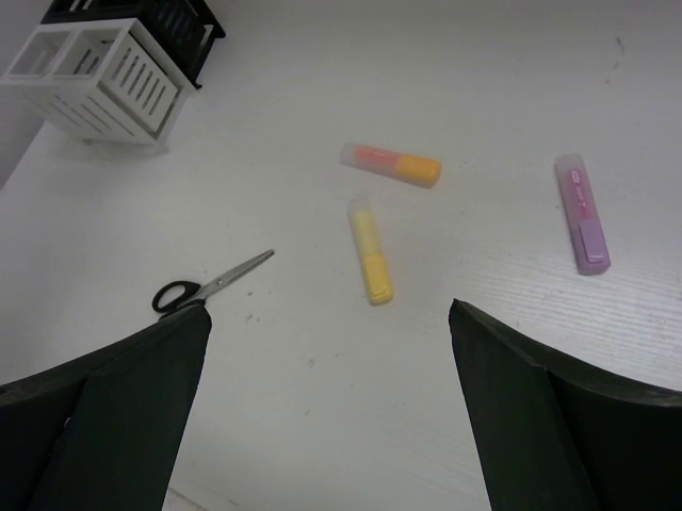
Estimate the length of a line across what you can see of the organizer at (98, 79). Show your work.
Actual size ≈ 21.3 cm
Opposite edges: (34, 33), (172, 122)
Apparent size = sqrt((172 - 34)^2 + (122 - 33)^2) = 164 px
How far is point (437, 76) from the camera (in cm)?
49.5
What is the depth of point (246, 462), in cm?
39.6
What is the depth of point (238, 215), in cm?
50.8
